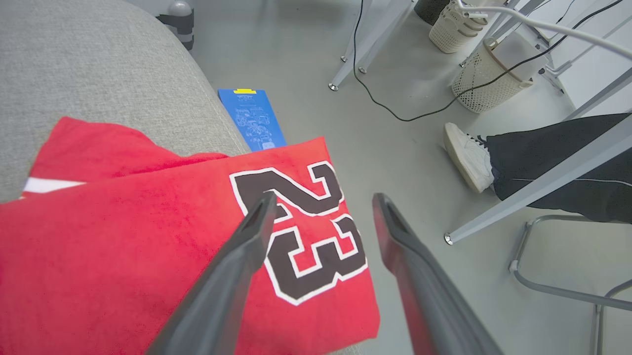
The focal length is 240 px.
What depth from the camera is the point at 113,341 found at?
10.5cm

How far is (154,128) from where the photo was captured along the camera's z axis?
19.7 centimetres

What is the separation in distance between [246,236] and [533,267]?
3.963 ft

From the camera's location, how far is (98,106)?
182mm

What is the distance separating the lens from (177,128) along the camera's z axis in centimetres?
21.1

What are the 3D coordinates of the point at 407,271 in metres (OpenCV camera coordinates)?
(0.027, 0.029, 0.072)

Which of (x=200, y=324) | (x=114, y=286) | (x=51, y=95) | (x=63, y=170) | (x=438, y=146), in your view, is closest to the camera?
(x=200, y=324)

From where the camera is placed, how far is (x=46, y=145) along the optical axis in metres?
0.14

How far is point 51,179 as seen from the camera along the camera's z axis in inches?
5.01

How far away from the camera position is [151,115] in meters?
0.20

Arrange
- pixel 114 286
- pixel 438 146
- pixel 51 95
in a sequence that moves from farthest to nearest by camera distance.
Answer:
pixel 438 146
pixel 51 95
pixel 114 286

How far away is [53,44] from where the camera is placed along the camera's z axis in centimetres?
19.0

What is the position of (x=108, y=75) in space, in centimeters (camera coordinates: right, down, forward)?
(-17.8, -8.7, 20.2)

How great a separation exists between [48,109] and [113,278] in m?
0.14

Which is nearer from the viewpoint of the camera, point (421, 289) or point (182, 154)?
point (421, 289)

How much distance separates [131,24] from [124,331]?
0.30m

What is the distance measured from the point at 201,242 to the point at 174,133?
0.11m

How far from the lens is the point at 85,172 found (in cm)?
13.7

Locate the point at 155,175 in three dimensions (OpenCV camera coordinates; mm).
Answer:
(-100, 0, 149)

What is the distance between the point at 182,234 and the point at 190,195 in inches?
1.00

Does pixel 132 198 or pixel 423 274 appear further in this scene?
pixel 132 198

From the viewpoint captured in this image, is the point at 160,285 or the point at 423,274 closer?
the point at 423,274

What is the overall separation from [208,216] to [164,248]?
0.03 metres
